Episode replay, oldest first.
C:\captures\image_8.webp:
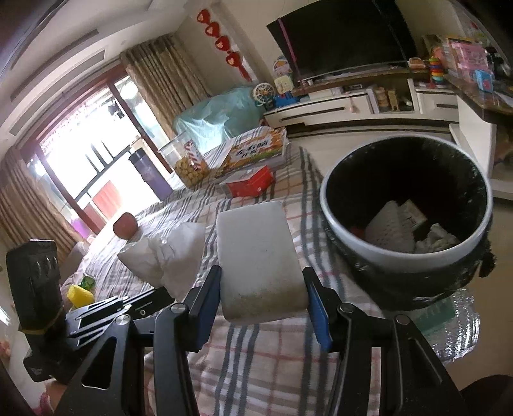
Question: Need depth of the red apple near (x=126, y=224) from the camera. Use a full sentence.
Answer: The distance between the lens and the red apple near (x=126, y=224) is 52.3 cm.

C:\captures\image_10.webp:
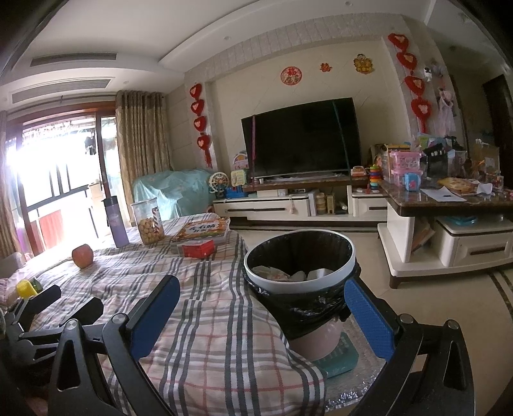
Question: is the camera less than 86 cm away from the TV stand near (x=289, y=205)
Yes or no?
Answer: no

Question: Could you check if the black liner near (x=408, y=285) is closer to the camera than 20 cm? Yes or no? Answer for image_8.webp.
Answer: yes

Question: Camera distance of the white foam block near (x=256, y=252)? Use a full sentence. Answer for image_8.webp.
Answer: The range from the camera to the white foam block near (x=256, y=252) is 11.5 cm.

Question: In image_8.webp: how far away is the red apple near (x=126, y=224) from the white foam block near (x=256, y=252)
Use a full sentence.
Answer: The red apple near (x=126, y=224) lies at a distance from the white foam block near (x=256, y=252) of about 58.8 cm.

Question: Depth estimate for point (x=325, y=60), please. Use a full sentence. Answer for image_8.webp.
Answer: In camera coordinates, point (x=325, y=60) has a depth of 120.5 cm.

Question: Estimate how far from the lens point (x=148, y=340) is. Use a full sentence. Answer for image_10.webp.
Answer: The camera depth at point (x=148, y=340) is 6.4 cm.

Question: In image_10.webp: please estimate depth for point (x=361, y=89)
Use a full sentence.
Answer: The distance from the camera to point (x=361, y=89) is 149.3 cm.

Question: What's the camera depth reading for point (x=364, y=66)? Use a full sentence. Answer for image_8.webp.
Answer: The distance from the camera to point (x=364, y=66) is 105.1 cm.

